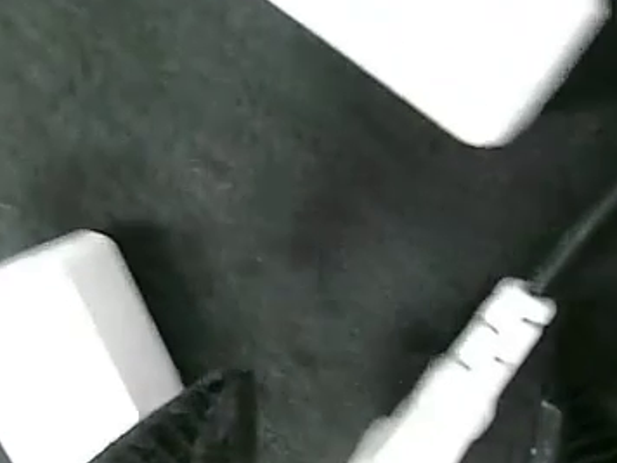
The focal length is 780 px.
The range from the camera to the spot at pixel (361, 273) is 13.2 centimetres.
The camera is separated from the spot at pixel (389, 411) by 13.8 centimetres.
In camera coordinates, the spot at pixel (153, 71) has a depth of 13.9 centimetres.
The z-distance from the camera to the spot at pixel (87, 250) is 13.6 centimetres.
